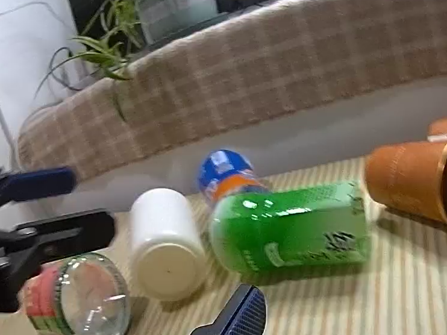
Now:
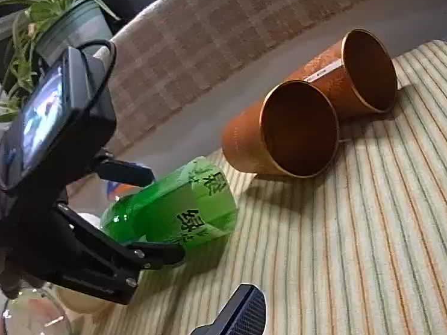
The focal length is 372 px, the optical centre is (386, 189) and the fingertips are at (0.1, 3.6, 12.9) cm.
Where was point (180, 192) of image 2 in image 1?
[336, 212]
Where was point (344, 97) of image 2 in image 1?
out of view
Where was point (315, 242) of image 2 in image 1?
out of view
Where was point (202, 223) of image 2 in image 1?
[353, 248]
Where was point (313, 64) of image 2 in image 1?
out of view
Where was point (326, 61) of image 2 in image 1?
out of view
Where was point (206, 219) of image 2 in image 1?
[357, 246]
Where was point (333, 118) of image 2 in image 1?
out of view
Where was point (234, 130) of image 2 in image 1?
[391, 163]
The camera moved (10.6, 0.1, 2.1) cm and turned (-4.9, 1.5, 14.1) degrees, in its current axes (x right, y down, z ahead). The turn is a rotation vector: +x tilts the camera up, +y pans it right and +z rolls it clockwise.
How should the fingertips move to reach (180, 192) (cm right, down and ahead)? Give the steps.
Match in image 1: (336, 212)
Lens distortion: too large to triangulate
Depth by eye ≈ 23.1 cm
Right of the camera ≈ -14.4 cm
Down from the camera ≈ 0.2 cm
From the fingertips = (right, down, depth) - fingertips = (-14.4, 0.2, 23.1) - (0.1, 3.6, 12.9) = (-14.5, -3.4, 10.2) cm
Between the fingers? no
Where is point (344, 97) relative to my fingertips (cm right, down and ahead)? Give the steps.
Match in image 1: out of view, so can't triangulate
Depth by eye ≈ 27.1 cm
Right of the camera ≈ -3.1 cm
Down from the camera ≈ -6.9 cm
From the fingertips = (right, down, depth) - fingertips = (-3.1, -6.9, 27.1) - (0.1, 3.6, 12.9) = (-3.2, -10.5, 14.2) cm
Between the fingers? no
